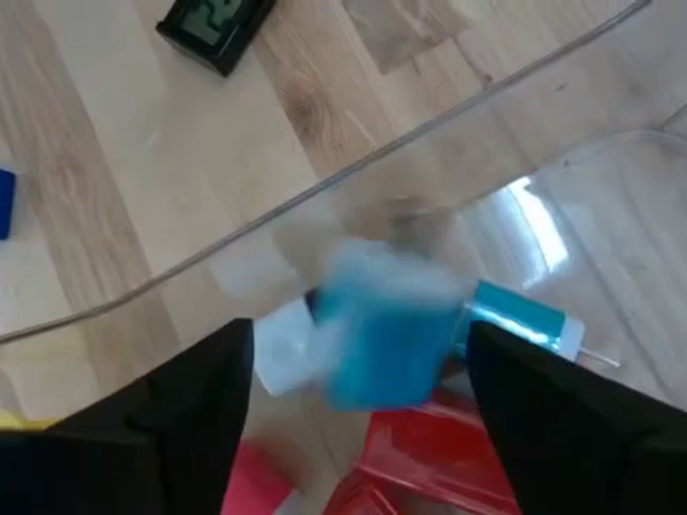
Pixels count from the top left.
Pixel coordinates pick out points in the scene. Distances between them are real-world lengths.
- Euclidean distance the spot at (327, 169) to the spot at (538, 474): 0.15 m
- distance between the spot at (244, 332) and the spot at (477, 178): 0.13 m
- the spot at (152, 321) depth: 0.21 m
